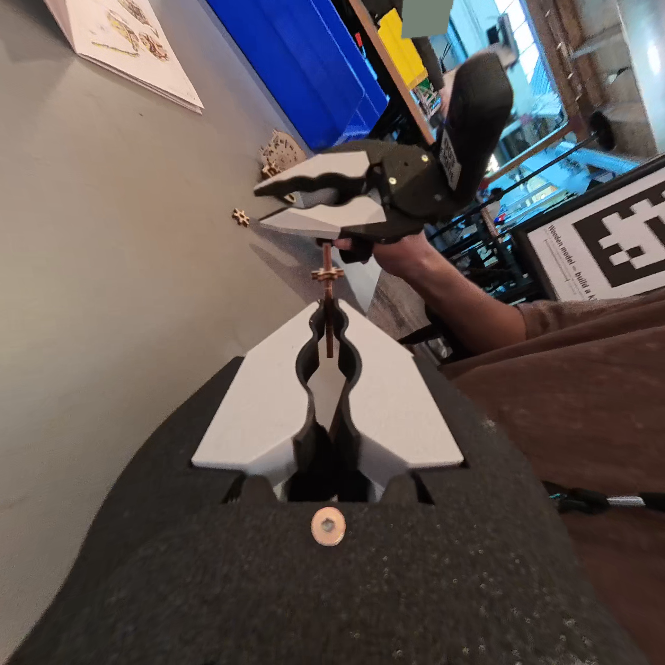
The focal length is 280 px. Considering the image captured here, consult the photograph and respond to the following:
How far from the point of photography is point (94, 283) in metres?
0.14

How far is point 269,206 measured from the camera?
27.7cm

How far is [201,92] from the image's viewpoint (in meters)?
0.27

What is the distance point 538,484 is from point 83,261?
0.650 feet

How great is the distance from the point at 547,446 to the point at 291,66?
508 mm

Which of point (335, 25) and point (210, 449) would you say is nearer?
point (210, 449)

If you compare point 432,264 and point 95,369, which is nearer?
point 95,369

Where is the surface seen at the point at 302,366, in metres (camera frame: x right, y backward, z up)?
(-0.010, -0.094, -0.012)

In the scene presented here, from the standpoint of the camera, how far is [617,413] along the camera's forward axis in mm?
208

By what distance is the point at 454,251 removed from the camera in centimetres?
382.6

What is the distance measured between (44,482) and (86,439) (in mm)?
17

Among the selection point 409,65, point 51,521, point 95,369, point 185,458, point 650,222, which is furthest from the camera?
point 409,65

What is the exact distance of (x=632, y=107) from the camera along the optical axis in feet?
14.20

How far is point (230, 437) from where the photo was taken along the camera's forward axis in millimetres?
69

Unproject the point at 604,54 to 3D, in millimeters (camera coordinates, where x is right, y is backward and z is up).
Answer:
(4332, -4437, 4426)

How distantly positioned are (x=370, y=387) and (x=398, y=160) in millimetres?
233

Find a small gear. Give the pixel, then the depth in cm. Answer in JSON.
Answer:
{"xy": [326, 275], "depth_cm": 13.5}

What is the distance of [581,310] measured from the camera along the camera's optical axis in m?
0.35

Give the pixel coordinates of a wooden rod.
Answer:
(328, 324)
